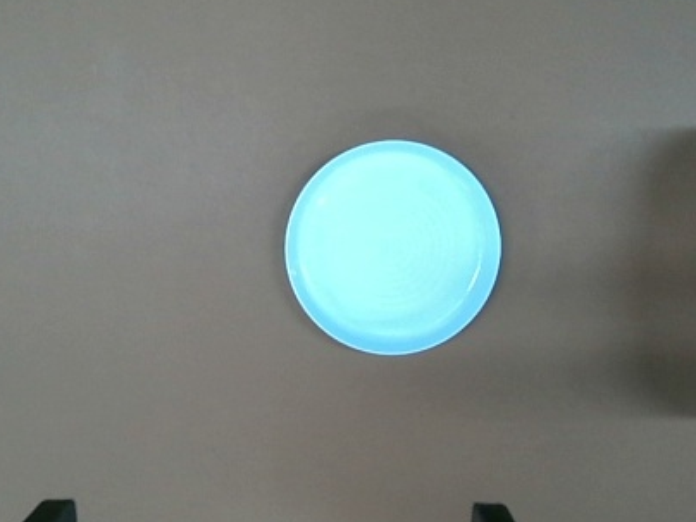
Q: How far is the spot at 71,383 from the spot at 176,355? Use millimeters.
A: 105
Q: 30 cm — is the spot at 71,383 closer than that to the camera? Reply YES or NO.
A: NO
